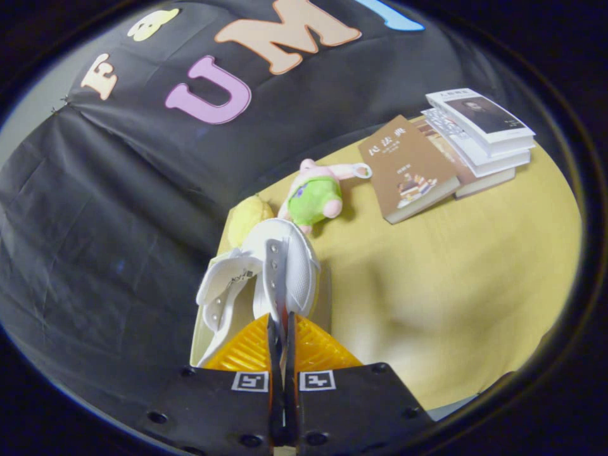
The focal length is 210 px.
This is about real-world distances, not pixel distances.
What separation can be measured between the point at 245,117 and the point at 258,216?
0.467 metres

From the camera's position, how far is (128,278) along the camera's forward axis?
1.870 feet

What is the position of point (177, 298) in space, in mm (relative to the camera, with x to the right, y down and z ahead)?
(-522, 337, 704)

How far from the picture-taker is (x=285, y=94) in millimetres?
583

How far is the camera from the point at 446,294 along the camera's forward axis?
26.5 centimetres

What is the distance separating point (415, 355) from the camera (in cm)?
23.9

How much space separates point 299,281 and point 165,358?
871 millimetres

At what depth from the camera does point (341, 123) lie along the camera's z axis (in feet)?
2.257

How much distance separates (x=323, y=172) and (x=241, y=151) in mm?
510

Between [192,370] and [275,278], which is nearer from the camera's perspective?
[192,370]

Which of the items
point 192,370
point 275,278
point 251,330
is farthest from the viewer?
point 275,278

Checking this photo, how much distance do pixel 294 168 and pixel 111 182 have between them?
0.842 m

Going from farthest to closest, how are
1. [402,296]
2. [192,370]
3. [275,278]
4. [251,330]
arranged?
[402,296], [275,278], [251,330], [192,370]

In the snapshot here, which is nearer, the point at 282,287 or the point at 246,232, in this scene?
the point at 282,287

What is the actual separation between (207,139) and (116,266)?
27.82 inches

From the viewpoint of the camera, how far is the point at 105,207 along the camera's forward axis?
0.559 meters

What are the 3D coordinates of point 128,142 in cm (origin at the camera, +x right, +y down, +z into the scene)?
(-81.1, -48.9, 63.3)

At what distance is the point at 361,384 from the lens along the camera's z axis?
55 millimetres

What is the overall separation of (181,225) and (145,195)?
24.1 cm

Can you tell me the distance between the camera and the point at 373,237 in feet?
1.327

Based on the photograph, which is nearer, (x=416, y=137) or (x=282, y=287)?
(x=282, y=287)

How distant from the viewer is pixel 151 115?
574 mm

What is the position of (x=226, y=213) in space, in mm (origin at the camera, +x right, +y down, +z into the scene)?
(-407, -89, 1041)
